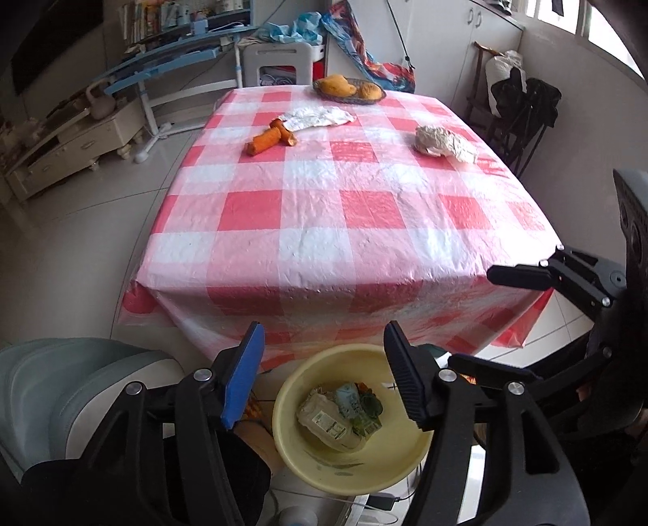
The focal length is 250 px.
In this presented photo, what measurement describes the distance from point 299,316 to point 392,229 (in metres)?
0.11

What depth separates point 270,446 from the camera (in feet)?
1.14

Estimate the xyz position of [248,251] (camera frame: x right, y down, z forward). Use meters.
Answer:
(-0.058, -0.009, 0.191)

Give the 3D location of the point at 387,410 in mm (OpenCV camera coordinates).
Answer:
(131, 297, 425)

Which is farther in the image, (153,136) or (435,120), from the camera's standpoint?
(153,136)

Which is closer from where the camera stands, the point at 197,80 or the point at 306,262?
the point at 306,262

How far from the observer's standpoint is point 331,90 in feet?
1.26

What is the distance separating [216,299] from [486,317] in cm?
36.2

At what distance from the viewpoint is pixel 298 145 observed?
0.962 feet

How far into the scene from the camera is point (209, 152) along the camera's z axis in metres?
0.28

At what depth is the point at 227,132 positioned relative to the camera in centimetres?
31.1

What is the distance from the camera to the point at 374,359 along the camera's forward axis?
0.35 metres

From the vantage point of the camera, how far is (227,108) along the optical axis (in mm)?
365

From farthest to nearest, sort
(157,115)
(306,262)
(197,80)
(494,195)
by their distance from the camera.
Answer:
(157,115), (197,80), (494,195), (306,262)

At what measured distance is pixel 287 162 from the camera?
0.878 feet

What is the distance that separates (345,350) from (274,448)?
0.850 ft

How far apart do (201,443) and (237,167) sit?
273 mm
